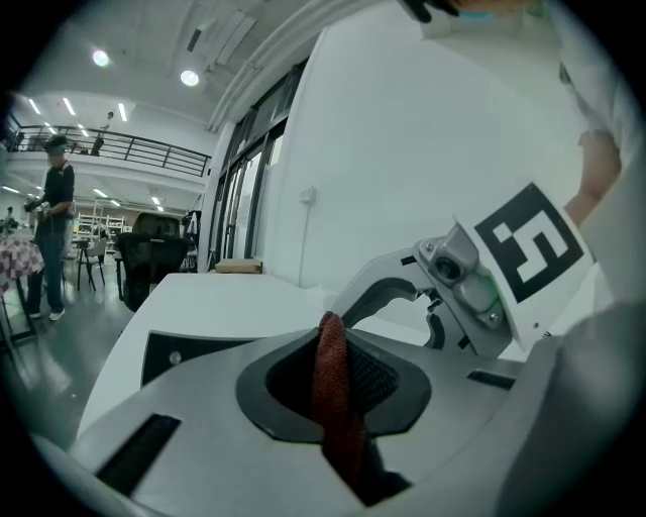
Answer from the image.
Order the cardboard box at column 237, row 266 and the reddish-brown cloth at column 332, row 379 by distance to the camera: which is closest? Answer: The reddish-brown cloth
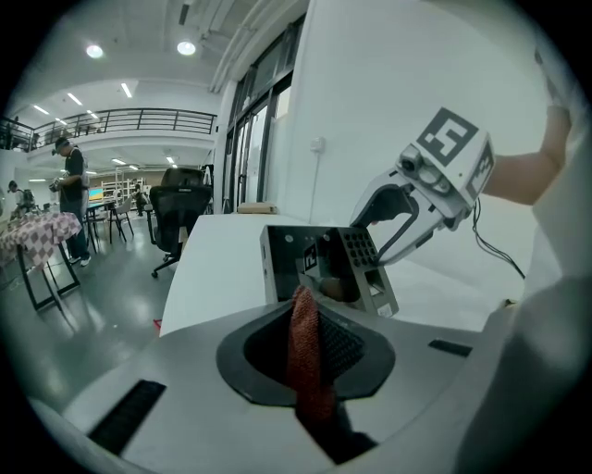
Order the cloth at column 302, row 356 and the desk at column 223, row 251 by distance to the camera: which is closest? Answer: The cloth
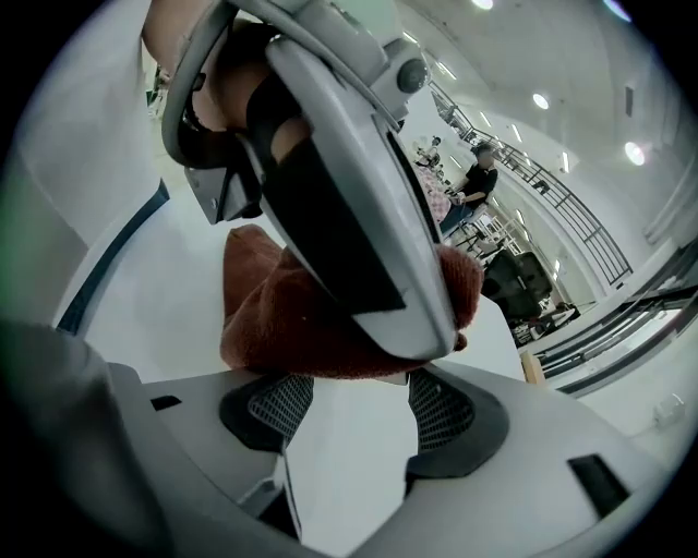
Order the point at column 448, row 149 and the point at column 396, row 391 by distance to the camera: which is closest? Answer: The point at column 396, row 391
